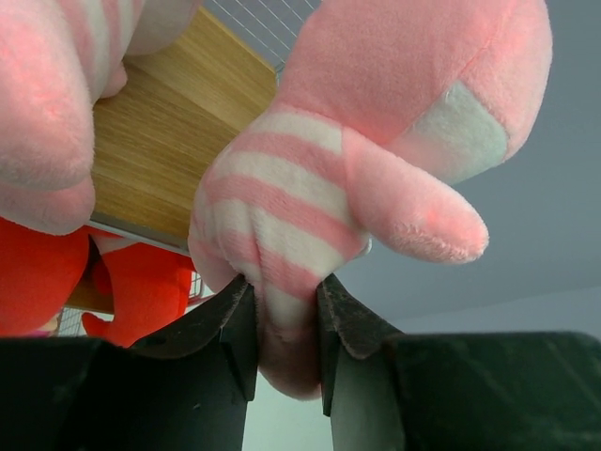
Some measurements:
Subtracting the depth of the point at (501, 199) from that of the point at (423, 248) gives -46.2 cm.
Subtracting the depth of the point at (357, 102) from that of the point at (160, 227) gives 7.4 cm.
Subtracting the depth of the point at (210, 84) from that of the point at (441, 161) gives -13.6 cm.
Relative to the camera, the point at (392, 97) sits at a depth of 10.7 cm.
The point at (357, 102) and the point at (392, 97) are 1.1 cm apart.
